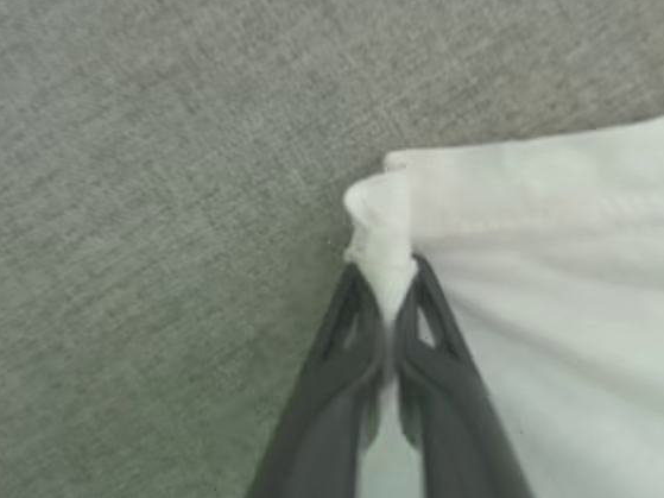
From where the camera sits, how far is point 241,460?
9.0 centimetres

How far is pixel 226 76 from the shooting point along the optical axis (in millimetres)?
81

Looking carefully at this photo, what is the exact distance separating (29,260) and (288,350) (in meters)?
0.041

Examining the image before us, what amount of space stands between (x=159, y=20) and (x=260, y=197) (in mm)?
28

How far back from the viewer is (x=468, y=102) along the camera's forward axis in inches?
3.09

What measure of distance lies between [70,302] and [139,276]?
0.011 m

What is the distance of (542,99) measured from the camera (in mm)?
77

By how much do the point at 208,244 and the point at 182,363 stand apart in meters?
0.019

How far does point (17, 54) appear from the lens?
84mm

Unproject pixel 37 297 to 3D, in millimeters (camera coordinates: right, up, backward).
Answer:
(-44, -7, -88)

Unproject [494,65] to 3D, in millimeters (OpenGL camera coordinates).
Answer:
(22, 25, -77)

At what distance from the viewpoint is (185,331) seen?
0.087 meters

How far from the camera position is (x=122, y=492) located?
92 millimetres

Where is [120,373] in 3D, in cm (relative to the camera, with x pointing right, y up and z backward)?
(-3.2, -1.9, -8.9)

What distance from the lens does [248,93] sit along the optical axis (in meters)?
0.081

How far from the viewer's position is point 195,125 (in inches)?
3.25

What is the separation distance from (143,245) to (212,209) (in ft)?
0.038

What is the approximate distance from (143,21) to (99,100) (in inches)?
0.50
